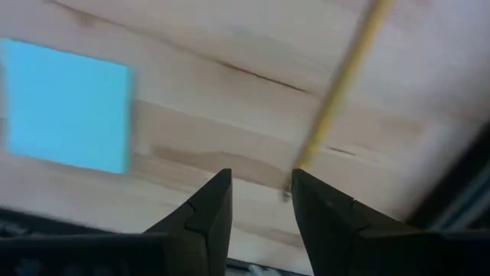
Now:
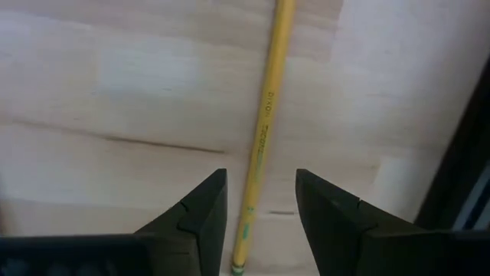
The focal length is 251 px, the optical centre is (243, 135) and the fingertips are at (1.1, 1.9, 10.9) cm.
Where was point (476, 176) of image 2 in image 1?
out of view
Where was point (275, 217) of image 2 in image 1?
[334, 153]
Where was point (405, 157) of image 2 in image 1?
[449, 125]
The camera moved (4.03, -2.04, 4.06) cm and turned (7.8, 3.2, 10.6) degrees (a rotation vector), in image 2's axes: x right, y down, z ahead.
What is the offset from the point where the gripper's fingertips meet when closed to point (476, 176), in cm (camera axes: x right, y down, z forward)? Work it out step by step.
In image 1: out of view, so can't triangulate
Depth: about 13.0 cm
Right of the camera = (x - centre x) * depth / focal length = (476 - 243) * 13.0 / 251 = 12.1 cm
Down from the camera = (y - centre y) * depth / focal length = (176 - 135) * 13.0 / 251 = 2.1 cm
Offset = (right, down, depth) - fingertips = (12.1, 2.1, 13.0) - (1.1, 1.9, 10.9) = (11.0, 0.2, 2.1) cm
If I closed now, would that point be between the fingertips? no
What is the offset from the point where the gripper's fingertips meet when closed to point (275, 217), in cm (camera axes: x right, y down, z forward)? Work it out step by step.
In image 1: (334, 153)
Lens distortion: small
Corrected for the turn = (334, 153) rotated by (-7.8, -3.2, -10.6) degrees = (325, 171)
Shift in x = 325 - 275 = 50 px
Pixels from centre = 325 - 243 = 82 px
Depth = (focal length * move right - pixels from centre * move ahead) / shift = (251 * 4.03 - 82 * 4.06) / 50 = (1011.53 - 332.92) / 50 = 678.61 / 50 = 13.6 cm
Right of the camera = (x - centre x) * depth / focal length = (275 - 243) * 13.6 / 251 = 1.7 cm
Down from the camera = (y - centre y) * depth / focal length = (217 - 135) * 13.6 / 251 = 4.4 cm
Offset = (right, down, depth) - fingertips = (1.7, 4.4, 13.6) - (1.1, 1.9, 10.9) = (0.6, 2.5, 2.7) cm
If I closed now, would that point be between the fingertips? no
